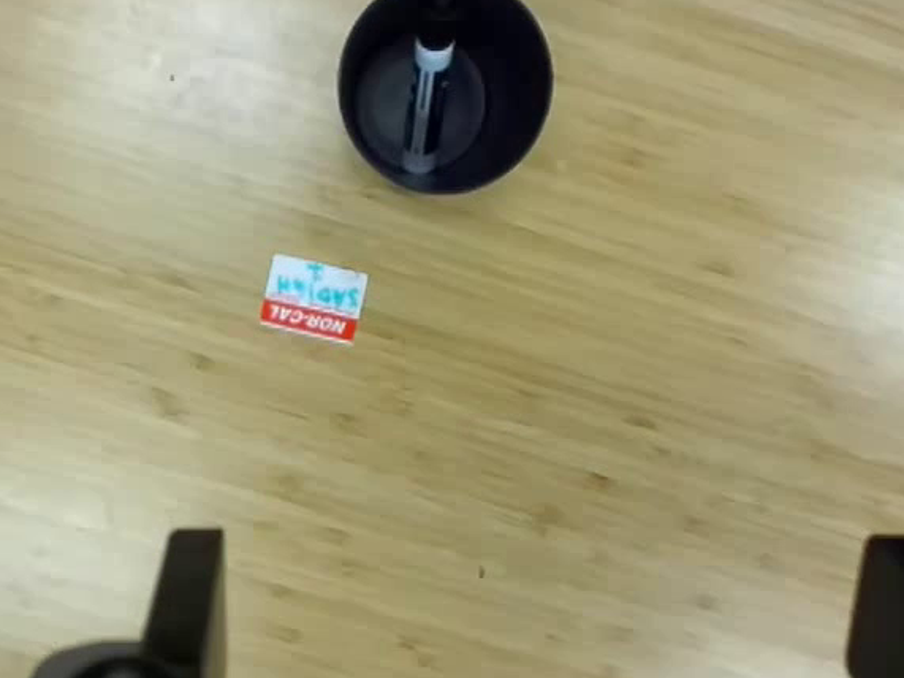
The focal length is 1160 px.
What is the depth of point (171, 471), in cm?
64.2
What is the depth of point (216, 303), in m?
0.622
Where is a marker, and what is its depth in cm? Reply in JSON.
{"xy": [429, 102], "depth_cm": 53.4}
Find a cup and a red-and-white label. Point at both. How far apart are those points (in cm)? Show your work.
Cup: at (507, 95), depth ~ 53.7 cm
Red-and-white label: at (314, 300), depth ~ 62.1 cm
Difference in the image plane ~ 12.4 cm
Depth difference = 62.1 - 53.7 = 8.4 cm
Straight-line distance = sqrt(difference in the image plane**2 + depth difference**2) = sqrt(12.4**2 + 8.4**2) = 15.0 cm
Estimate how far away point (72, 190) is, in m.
0.608
